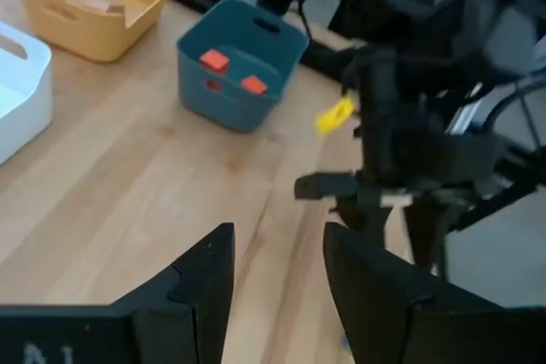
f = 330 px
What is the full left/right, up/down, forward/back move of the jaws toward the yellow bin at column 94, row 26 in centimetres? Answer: 19.4 left; 10.1 up; 33.5 forward
